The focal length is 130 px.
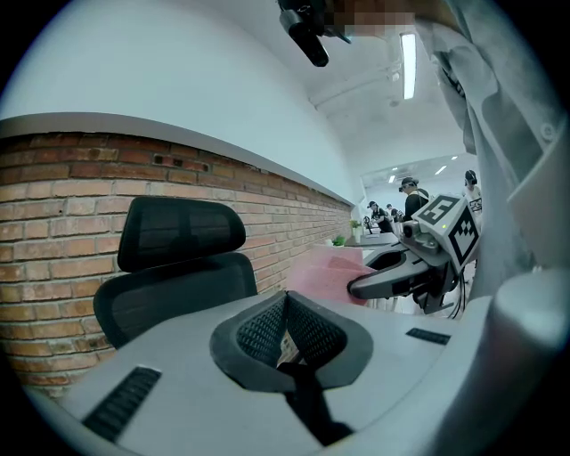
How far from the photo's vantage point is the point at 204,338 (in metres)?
0.04

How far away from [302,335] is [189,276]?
475 millimetres

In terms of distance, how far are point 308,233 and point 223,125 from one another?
108.4cm

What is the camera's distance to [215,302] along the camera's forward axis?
16.83 inches

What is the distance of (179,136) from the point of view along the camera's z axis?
405 millimetres

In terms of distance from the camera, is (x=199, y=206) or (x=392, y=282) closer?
(x=392, y=282)

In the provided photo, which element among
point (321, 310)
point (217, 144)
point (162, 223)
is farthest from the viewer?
point (217, 144)

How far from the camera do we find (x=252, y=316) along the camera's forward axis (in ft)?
0.23

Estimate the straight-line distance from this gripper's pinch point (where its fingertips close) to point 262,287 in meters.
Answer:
0.72

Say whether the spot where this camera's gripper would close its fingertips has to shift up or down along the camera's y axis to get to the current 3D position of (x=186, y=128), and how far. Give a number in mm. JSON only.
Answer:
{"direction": "up", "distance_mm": 420}

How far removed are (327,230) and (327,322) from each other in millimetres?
1725

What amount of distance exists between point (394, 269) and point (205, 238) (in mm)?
467

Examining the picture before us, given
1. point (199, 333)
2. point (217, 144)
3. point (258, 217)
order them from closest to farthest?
point (199, 333), point (217, 144), point (258, 217)

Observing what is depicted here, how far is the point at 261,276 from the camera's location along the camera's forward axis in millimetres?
753

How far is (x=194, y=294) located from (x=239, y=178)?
627 mm

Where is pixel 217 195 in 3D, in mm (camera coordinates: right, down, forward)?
(-325, -144, 628)

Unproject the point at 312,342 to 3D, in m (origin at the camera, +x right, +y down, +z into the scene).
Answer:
(0.020, 0.078, 0.070)

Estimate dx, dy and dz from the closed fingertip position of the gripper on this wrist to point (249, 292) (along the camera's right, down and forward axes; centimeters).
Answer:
(-15.6, 25.7, 44.9)

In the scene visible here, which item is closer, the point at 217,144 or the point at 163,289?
the point at 163,289

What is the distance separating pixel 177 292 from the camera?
1.110 feet

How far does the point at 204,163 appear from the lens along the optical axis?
1.924 feet

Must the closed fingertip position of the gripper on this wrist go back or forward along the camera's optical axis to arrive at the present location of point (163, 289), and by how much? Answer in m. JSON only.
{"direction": "forward", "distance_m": 0.196}

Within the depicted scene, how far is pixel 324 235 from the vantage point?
1597mm

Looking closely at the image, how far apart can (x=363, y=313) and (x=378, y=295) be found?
0.356 ft

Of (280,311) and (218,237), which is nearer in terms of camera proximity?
(280,311)

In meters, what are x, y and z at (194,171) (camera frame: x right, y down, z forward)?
(-0.416, -0.250, 0.545)

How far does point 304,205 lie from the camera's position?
51.32 inches
